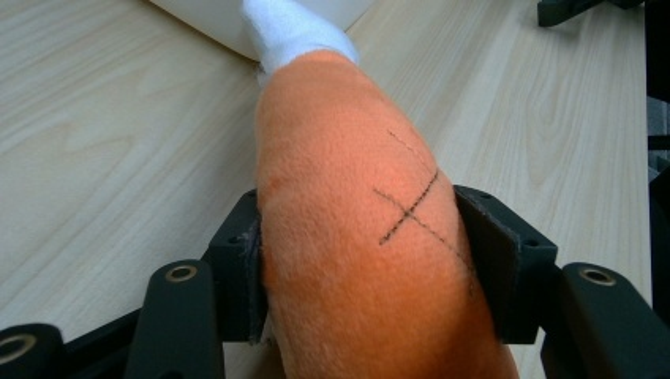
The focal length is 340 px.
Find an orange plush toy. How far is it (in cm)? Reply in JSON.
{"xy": [380, 315], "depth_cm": 6.6}
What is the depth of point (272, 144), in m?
0.09
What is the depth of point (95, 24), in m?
0.16
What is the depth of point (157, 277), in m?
0.06
